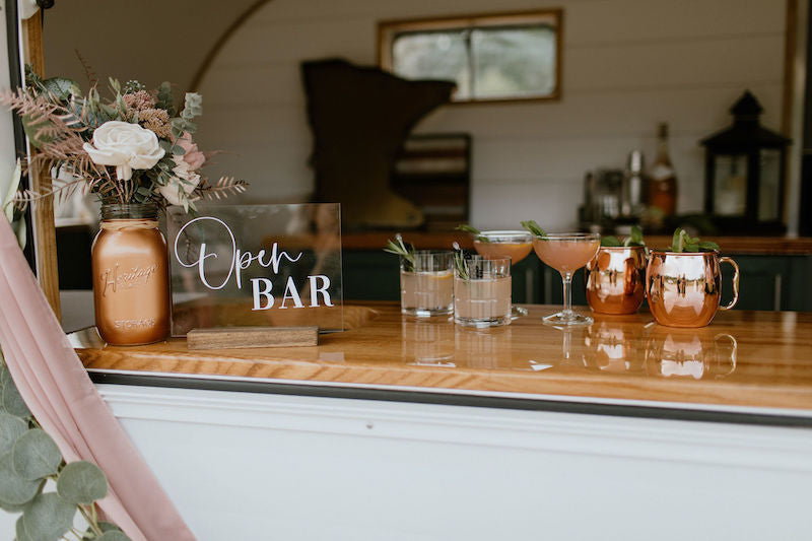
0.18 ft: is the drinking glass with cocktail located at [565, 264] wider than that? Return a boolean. true
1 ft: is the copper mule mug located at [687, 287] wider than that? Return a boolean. false
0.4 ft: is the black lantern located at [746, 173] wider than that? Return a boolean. true
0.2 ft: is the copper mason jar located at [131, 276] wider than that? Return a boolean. true
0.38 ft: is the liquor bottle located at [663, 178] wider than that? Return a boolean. false
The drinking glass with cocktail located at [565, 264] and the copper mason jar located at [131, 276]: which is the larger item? the copper mason jar
